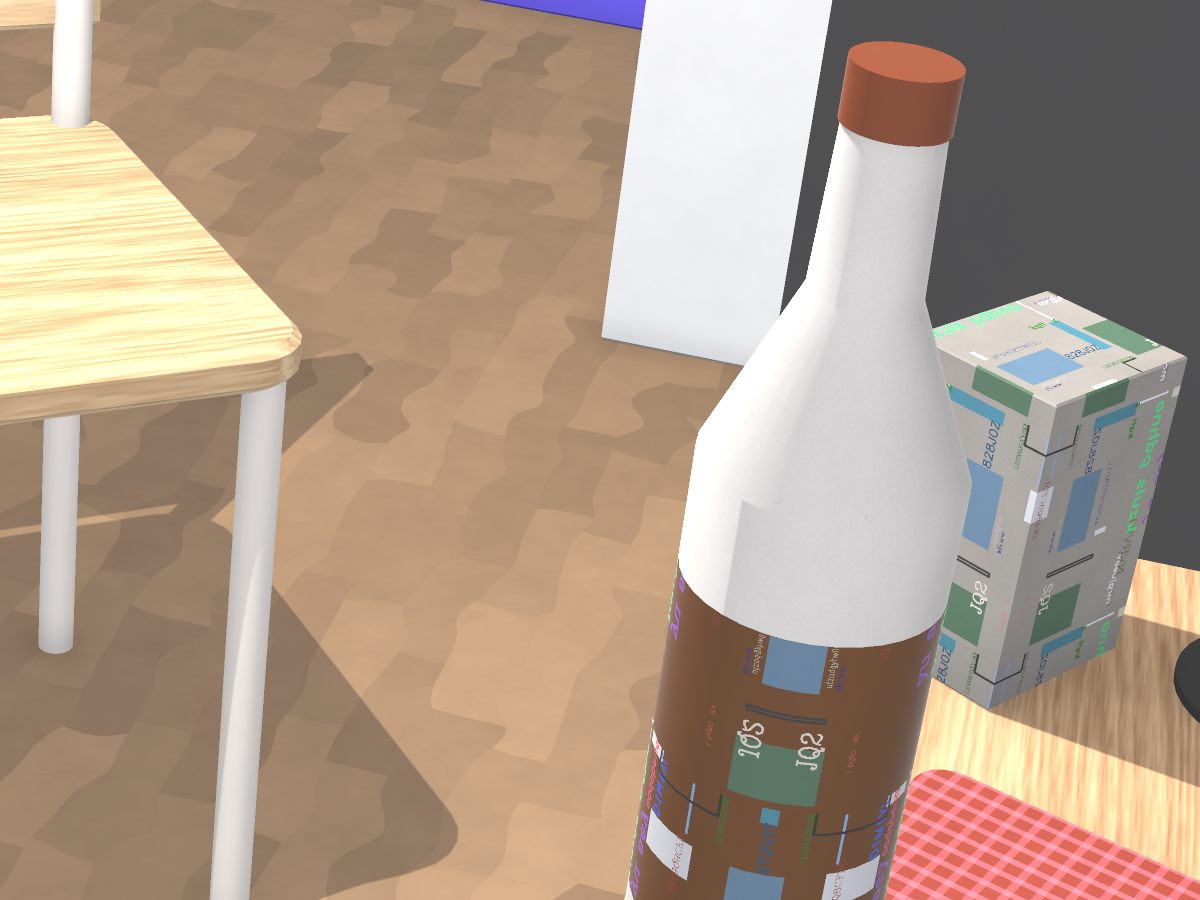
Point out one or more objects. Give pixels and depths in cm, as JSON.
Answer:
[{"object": "bottle", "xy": [818, 541], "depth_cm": 68.0}]

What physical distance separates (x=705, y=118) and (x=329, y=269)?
479 mm

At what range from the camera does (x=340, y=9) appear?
3663 mm

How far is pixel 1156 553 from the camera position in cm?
113.5

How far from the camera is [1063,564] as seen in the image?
95.2 cm

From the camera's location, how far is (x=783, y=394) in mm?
682

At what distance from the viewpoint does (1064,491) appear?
3.051 ft

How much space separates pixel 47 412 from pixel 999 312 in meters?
0.777

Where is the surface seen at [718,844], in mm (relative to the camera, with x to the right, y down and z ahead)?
(33, 110, 730)

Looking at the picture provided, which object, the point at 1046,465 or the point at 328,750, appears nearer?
the point at 1046,465

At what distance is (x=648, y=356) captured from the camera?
2777 millimetres

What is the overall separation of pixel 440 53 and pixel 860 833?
2.907 metres

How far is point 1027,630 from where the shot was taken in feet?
3.130

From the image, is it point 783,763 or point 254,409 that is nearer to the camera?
point 783,763

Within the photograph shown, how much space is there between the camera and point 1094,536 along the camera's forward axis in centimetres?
96.0

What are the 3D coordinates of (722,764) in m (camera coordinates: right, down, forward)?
(0.034, 0.087, 0.719)

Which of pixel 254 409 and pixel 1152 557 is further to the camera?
pixel 254 409

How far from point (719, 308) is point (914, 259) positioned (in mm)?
2085
